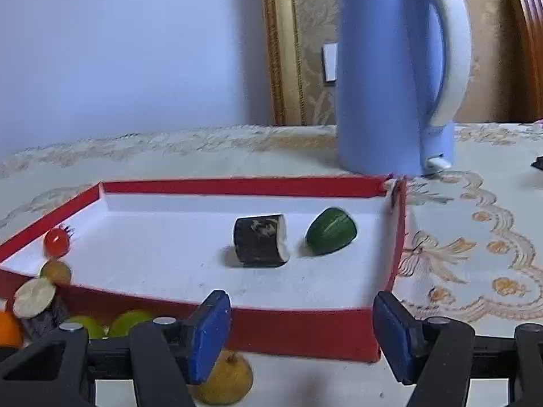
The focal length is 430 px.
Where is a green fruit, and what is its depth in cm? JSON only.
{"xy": [333, 228], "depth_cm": 31.2}
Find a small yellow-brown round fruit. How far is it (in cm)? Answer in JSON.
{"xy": [229, 382], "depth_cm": 18.0}
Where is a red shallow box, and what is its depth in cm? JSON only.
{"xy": [153, 246], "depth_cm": 35.3}
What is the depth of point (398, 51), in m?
0.43
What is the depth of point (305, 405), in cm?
18.6
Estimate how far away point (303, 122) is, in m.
1.03
